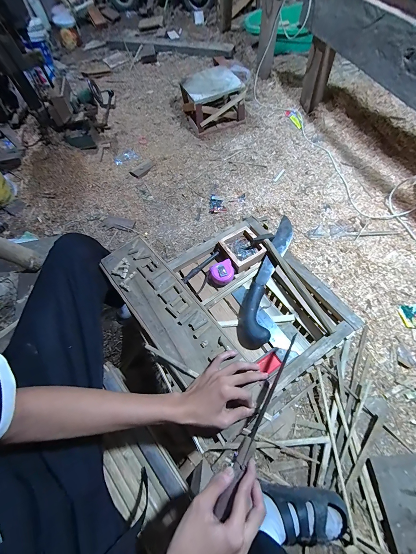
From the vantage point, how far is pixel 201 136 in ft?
5.099

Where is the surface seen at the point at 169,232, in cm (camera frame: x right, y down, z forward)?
(-19.3, -21.9, 116.4)

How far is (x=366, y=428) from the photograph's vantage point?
2.469ft

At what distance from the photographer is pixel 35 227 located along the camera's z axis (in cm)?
120.3

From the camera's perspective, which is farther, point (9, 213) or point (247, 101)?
point (247, 101)

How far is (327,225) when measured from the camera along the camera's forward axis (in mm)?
1112

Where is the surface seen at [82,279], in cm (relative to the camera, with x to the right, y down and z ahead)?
(-30.0, 0.6, 56.3)

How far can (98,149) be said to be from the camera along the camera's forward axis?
4.552 feet

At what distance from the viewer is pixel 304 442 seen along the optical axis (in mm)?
707

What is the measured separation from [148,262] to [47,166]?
1.189 metres

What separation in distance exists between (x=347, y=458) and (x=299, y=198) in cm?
107.7

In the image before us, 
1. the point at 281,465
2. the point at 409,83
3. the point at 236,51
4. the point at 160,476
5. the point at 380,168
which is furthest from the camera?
the point at 236,51

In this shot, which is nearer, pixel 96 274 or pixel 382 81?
pixel 96 274

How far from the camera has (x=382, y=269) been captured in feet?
3.221

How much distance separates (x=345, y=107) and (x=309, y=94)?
23.6 centimetres

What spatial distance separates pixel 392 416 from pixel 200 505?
765mm

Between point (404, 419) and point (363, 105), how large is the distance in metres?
1.678

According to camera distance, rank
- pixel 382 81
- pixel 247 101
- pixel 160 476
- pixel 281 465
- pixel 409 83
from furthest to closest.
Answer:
pixel 247 101 → pixel 382 81 → pixel 409 83 → pixel 281 465 → pixel 160 476

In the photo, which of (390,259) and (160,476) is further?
(390,259)

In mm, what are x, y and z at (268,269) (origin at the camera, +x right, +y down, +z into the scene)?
(151, -19, 587)

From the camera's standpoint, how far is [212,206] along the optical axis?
1.224 meters

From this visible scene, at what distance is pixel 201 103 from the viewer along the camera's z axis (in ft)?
4.847

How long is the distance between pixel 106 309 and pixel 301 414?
838 mm
